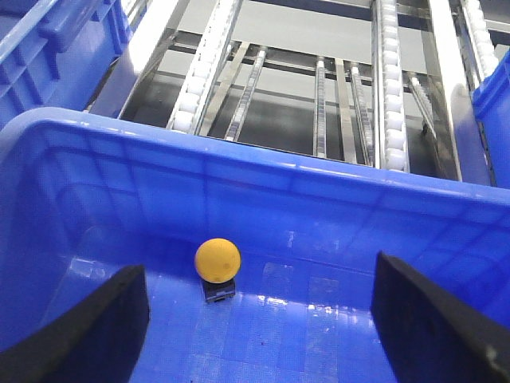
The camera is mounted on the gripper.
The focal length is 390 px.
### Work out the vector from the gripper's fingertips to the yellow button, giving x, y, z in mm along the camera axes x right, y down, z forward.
(-32, 32, 217)

